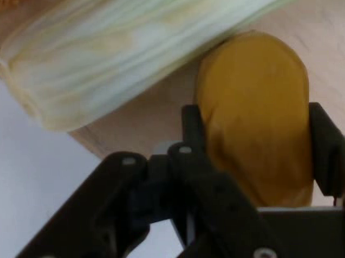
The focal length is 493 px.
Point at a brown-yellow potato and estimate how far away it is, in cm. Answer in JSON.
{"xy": [253, 116], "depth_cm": 17.8}
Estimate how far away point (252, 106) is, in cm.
17.9
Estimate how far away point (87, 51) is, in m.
0.196
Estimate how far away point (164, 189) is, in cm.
14.1
